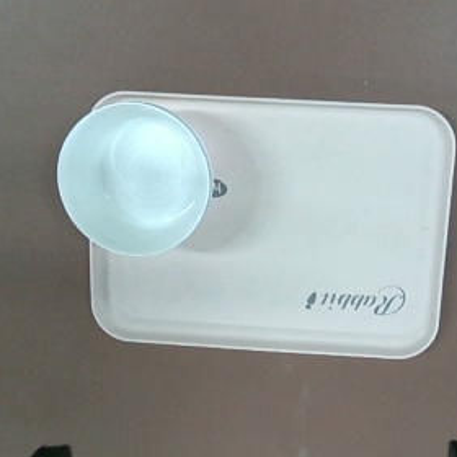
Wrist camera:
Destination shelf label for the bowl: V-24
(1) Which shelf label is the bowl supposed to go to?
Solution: The bowl should go to shelf V-24.
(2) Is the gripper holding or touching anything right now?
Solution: No, the gripper isn't holding or touching anything.
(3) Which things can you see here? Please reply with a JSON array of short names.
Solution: ["white bowl", "white tray", "brown surface"]
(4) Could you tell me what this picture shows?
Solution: A white bowl sits on one corner of a pale rectangular tray with lettering on it, all on a plain brown surface seen from above.
(5) Check whether the bowl at (x=133, y=175) measures more than 5.8 cm from side to side. True or false?
Solution: True
(6) Report the point-to-point distance between the bowl at (x=133, y=175) and the tray at (x=332, y=226). [centimeters] Just the number.
Solution: 17.3
